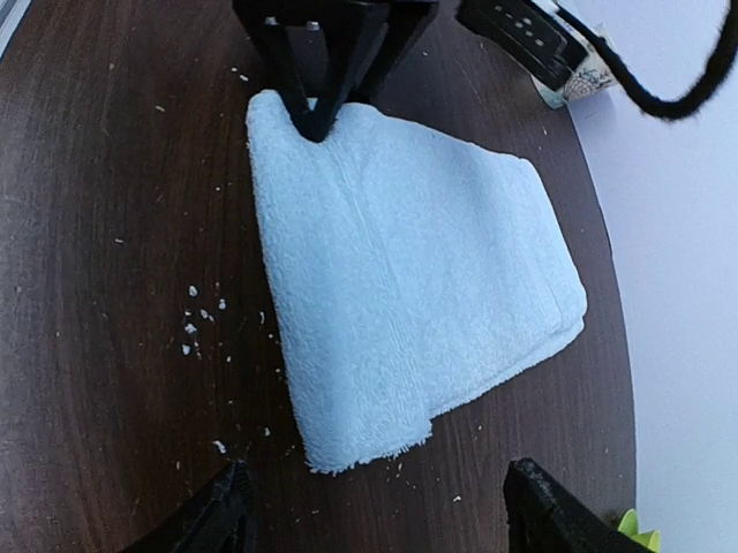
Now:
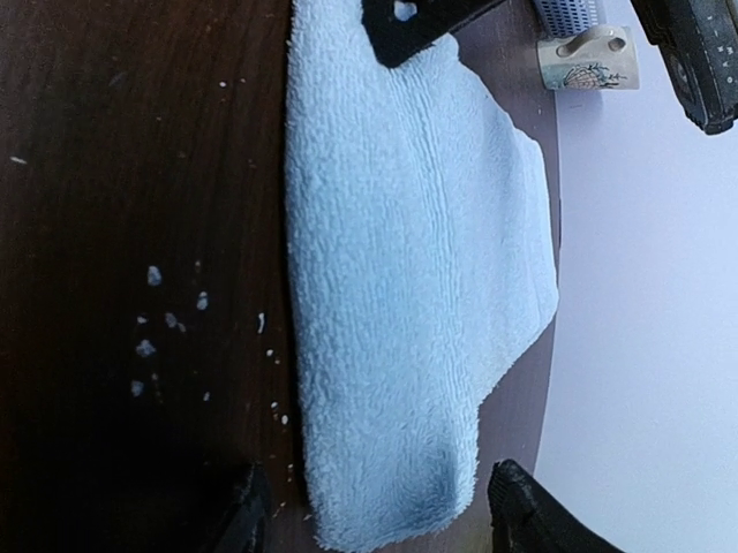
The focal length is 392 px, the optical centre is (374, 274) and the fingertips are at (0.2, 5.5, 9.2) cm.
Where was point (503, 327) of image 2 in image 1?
[508, 321]
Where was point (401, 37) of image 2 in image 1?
[315, 120]
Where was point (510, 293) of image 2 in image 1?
[512, 291]
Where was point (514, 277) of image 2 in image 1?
[513, 277]
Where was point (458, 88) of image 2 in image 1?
[395, 137]
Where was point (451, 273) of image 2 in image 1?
[407, 274]
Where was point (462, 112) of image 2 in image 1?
[403, 153]
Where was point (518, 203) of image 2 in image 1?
[500, 213]
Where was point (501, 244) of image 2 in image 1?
[487, 250]
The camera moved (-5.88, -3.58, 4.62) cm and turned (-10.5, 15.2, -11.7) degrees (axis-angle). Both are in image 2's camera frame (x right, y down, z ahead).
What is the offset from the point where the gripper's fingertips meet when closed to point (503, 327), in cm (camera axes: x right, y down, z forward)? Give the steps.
Same point in image 1: (508, 321)
Lens distortion: small
With the camera's turn undone = (508, 321) rotated by (10.5, -15.2, 11.7) degrees = (395, 263)
Disparity in x = 395 - 503 = -108 px
Pixels from centre = 395 - 374 = 21 px
Depth = (focal length · move right - pixels from centre · move ahead) / disparity = (392 · (-5.88) - 21 · 4.62) / (-108) = (-2304.96 - 97.02) / (-108) = -2401.98 / (-108) = 22.2 cm
Right of the camera ≈ 7.6 cm
Down from the camera ≈ 3.2 cm
Offset = (right, down, depth) - fingertips = (7.6, 3.2, 22.2) - (0.2, 5.5, 9.2) = (7.4, -2.3, 13.0) cm
If I closed now, would that point be between the fingertips? no
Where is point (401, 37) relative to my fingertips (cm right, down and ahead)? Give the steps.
Same point in image 1: (315, 120)
Lens distortion: large, but it mostly cancels out here
With the camera's turn undone = (315, 120) rotated by (10.5, -15.2, 11.7) degrees = (238, -8)
Disparity in x = 238 - 401 = -163 px
Pixels from centre = 238 - 374 = -136 px
Depth = (focal length · move right - pixels from centre · move ahead) / disparity = (392 · (-5.88) - (-136) · 4.62) / (-163) = (-2304.96 - (-628.32)) / (-163) = -1676.64 / (-163) = 10.3 cm
Right of the camera ≈ 0.8 cm
Down from the camera ≈ -7.2 cm
Offset = (right, down, depth) - fingertips = (0.8, -7.2, 10.3) - (0.2, 5.5, 9.2) = (0.6, -12.7, 1.1) cm
If I closed now, would that point be between the fingertips? no
